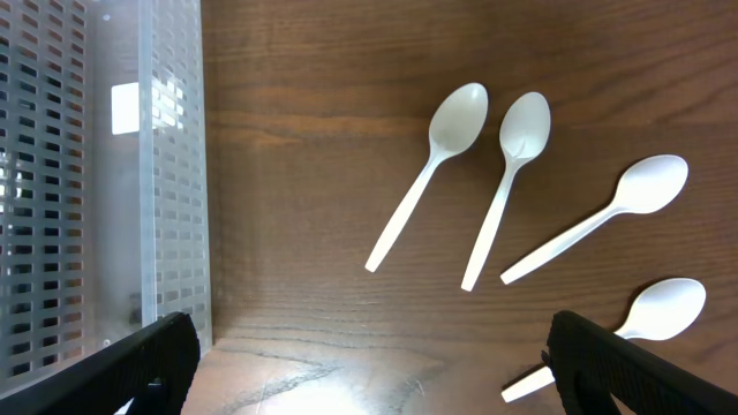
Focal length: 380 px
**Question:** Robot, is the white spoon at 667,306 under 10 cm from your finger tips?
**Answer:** Nope.

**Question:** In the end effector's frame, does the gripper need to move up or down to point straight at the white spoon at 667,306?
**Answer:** Down.

